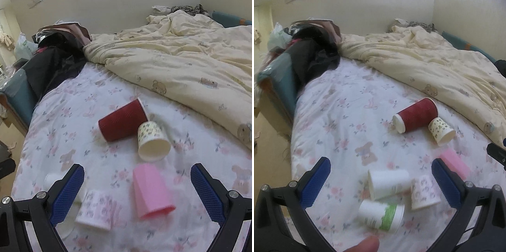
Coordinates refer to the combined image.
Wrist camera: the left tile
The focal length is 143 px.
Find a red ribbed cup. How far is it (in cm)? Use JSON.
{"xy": [123, 121], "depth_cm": 34.2}
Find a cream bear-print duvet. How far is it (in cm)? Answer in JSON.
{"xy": [224, 74], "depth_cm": 37.6}
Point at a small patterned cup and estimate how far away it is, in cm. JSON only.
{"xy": [153, 142], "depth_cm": 28.2}
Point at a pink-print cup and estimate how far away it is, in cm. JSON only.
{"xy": [98, 210], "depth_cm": 20.7}
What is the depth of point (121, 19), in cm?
114.4
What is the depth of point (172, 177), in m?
0.28
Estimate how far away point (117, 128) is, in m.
0.34
